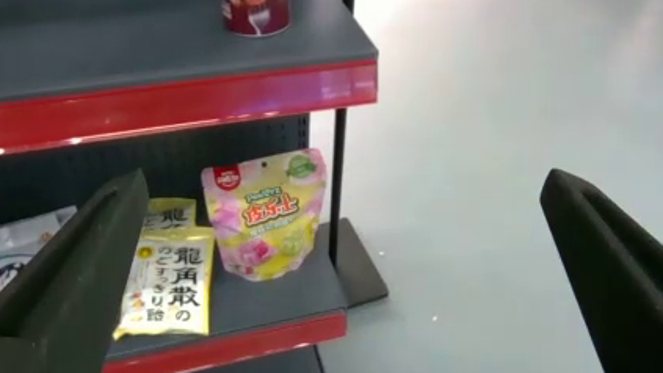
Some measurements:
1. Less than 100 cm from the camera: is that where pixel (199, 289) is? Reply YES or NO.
YES
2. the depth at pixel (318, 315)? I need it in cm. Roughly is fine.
80
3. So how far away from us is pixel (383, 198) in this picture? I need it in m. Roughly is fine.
1.80
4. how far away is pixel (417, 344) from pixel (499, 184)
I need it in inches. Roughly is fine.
30
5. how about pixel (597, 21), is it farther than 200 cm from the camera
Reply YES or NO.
YES
